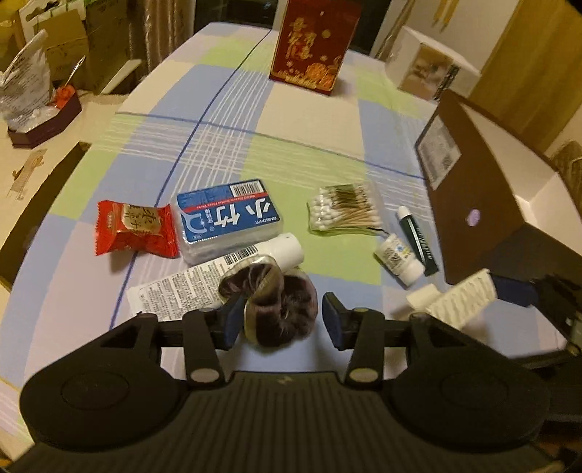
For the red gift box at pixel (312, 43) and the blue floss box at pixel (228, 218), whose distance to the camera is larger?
The red gift box.
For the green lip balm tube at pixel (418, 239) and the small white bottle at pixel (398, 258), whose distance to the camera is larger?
The green lip balm tube.
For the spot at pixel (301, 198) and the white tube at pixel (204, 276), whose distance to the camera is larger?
The spot at pixel (301, 198).
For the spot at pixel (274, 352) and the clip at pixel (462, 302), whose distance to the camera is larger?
The spot at pixel (274, 352).
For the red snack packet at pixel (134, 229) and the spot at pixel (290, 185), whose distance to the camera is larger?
The spot at pixel (290, 185).
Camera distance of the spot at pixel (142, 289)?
18.4 cm.
